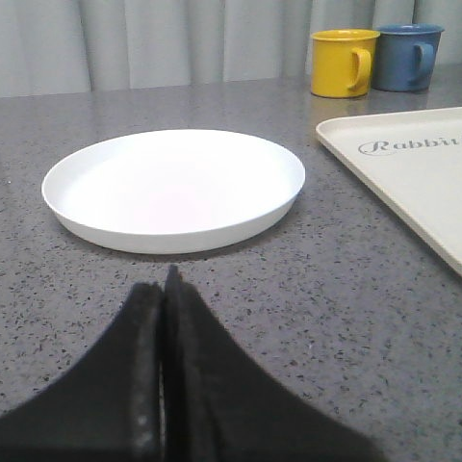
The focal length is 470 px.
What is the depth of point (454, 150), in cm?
38.4
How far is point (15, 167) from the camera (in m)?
0.425
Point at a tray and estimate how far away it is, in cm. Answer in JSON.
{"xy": [411, 156], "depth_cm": 38.1}
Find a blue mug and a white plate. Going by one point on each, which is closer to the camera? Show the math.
Blue mug: at (407, 47), depth ≈ 54.5 cm
White plate: at (167, 192), depth ≈ 35.3 cm
Depths: 35.3 < 54.5
Answer: white plate
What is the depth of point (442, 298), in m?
0.228
